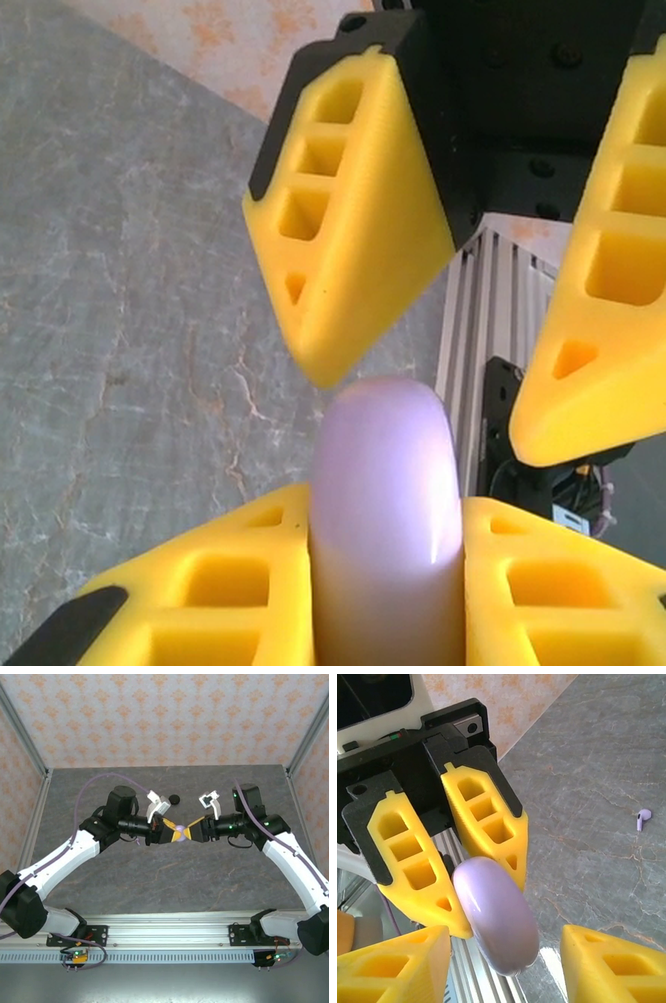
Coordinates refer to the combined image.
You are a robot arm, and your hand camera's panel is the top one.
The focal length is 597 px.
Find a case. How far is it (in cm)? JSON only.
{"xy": [386, 517], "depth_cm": 7.0}
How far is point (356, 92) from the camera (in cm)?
11.9
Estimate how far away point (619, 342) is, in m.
0.081
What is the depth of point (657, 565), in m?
0.529
